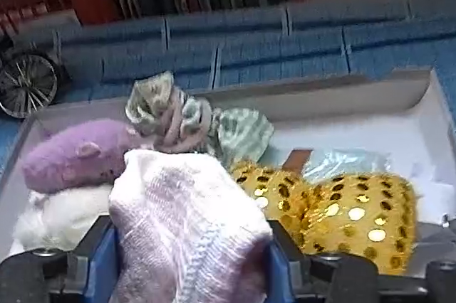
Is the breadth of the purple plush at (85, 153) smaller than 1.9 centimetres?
no

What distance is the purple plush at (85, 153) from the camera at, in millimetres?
The depth is 296 millimetres.

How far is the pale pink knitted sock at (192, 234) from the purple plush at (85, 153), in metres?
Roughly 0.183 metres in a straight line.

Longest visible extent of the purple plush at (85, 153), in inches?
About 2.9 inches, I think.

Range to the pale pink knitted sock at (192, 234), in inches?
I'd say 4.8 inches.

